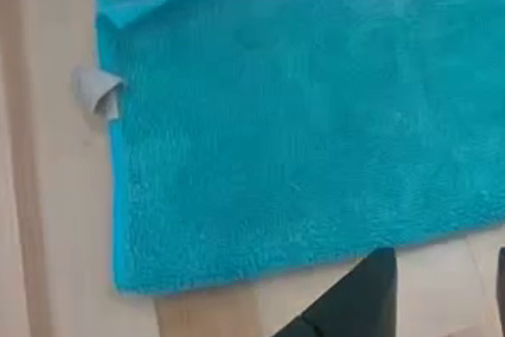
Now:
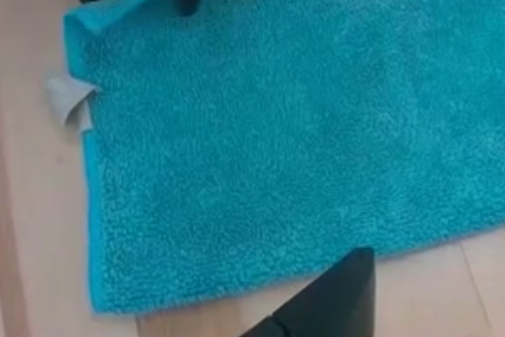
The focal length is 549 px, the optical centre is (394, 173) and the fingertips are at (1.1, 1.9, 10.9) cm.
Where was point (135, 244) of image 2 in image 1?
[158, 227]
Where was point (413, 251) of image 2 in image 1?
[423, 242]
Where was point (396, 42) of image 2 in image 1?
[408, 47]
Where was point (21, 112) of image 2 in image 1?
[51, 99]
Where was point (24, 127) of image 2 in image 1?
[53, 113]
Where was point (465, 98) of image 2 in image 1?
[474, 100]
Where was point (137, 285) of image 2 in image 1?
[159, 265]
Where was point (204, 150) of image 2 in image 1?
[225, 141]
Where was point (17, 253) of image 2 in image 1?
[43, 231]
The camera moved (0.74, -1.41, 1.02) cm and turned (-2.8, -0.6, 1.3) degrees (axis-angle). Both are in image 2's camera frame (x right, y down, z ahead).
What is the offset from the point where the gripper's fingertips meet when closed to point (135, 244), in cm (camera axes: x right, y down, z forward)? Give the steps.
Match in image 1: (158, 227)
Lens distortion: small
With the camera's turn undone = (158, 227) rotated by (2.8, 0.6, -1.3) degrees = (167, 205)
Disparity in y = 205 − 244 = -39 px
Pixels from centre = 205 − 173 = 32 px
Depth = (focal length × move down − pixels from centre × move ahead) ÷ disparity = (549 × (-1.41) − 32 × 1.02) ÷ (-39) = (-774.09 − 32.64) ÷ (-39) = -806.73 ÷ (-39) = 20.7 cm
Right of the camera = (x − centre x) × depth ÷ focal length = (135 − 394) × 20.7 ÷ 549 = -9.8 cm
Down from the camera = (y − centre y) × depth ÷ focal length = (244 − 173) × 20.7 ÷ 549 = 2.7 cm
Offset = (right, down, depth) − fingertips = (-9.8, 2.7, 20.7) − (1.1, 1.9, 10.9) = (-10.9, 0.8, 9.8) cm
Between the fingers? no
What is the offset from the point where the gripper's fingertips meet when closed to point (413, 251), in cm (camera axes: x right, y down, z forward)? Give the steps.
Match in image 1: (423, 242)
Lens distortion: small
With the camera's turn undone = (423, 242) rotated by (2.8, 0.6, -1.3) degrees = (430, 214)
Disparity in y = 214 − 251 = -37 px
Pixels from centre = 214 − 173 = 41 px
Depth = (focal length × move down − pixels from centre × move ahead) ÷ disparity = (549 × (-1.41) − 41 × 1.02) ÷ (-37) = (-774.09 − 41.82) ÷ (-37) = -815.91 ÷ (-37) = 22.1 cm
Right of the camera = (x − centre x) × depth ÷ focal length = (413 − 394) × 22.1 ÷ 549 = 0.8 cm
Down from the camera = (y − centre y) × depth ÷ focal length = (251 − 173) × 22.1 ÷ 549 = 3.1 cm
Offset = (right, down, depth) − fingertips = (0.8, 3.1, 22.1) − (1.1, 1.9, 10.9) = (-0.3, 1.2, 11.2) cm
Between the fingers? no
